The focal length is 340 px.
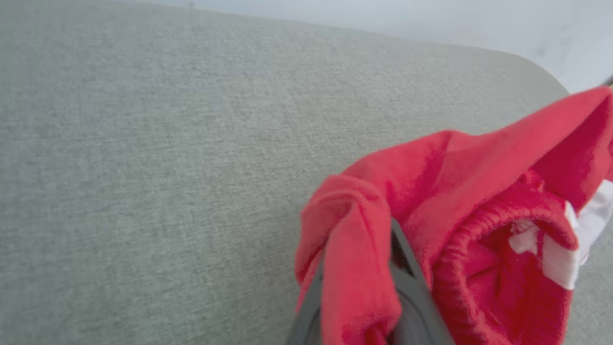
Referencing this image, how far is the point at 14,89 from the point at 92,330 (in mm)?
112

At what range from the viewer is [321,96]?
230mm

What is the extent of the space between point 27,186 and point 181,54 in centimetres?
11.2

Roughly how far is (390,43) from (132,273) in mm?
292

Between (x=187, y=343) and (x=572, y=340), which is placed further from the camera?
(x=572, y=340)

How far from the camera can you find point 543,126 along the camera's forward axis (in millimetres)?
93

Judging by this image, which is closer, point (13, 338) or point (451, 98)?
point (13, 338)

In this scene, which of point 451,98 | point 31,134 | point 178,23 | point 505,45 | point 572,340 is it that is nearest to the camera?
point 31,134

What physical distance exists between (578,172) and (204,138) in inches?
6.26

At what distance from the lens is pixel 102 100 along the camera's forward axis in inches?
6.67

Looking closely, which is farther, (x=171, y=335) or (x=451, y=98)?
(x=451, y=98)

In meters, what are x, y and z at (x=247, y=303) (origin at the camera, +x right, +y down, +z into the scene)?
(-0.022, 0.049, 0.132)

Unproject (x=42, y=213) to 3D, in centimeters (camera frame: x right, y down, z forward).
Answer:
(-9.1, 1.4, 12.9)

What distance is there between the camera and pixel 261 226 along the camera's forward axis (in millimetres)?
152

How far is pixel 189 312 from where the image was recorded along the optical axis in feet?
0.406

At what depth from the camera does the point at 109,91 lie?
174 mm

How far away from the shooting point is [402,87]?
28.2 centimetres

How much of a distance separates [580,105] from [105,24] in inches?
9.37

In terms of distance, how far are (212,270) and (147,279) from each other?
21 mm

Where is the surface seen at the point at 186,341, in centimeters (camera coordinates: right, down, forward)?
(-4.0, 5.6, 11.8)

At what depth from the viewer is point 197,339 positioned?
12.0cm

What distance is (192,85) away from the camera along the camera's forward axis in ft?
0.642

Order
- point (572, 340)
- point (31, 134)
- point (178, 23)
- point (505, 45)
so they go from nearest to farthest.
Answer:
point (31, 134) → point (572, 340) → point (178, 23) → point (505, 45)
